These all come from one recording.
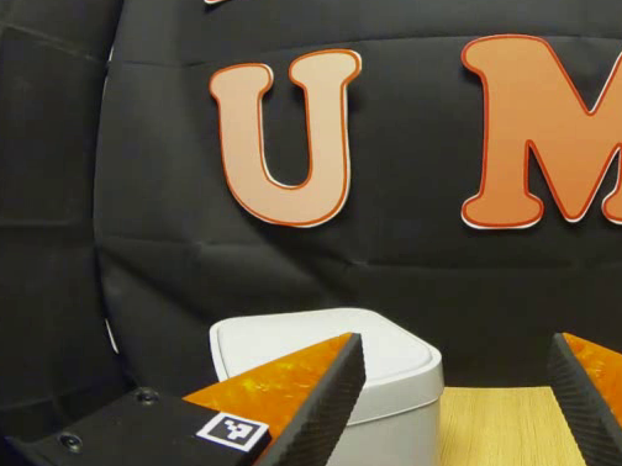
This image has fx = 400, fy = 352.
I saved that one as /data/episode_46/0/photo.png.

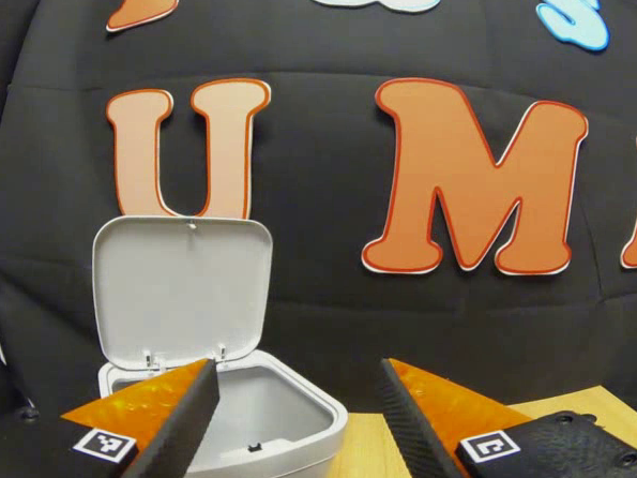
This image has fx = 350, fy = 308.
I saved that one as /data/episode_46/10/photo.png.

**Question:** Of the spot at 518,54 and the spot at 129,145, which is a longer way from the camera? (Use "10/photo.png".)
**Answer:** spot at 129,145

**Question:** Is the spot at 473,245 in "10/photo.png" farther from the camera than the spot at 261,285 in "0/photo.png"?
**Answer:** Nope

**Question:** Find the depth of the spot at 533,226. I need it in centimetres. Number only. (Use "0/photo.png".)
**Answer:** 50.4

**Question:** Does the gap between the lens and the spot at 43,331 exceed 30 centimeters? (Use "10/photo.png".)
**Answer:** Yep

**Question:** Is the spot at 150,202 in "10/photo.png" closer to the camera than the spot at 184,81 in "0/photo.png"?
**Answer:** Yep

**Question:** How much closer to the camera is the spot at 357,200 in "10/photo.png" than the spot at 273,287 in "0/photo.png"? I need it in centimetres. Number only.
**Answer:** 26.7

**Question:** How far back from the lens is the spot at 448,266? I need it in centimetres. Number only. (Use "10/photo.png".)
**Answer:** 49.8

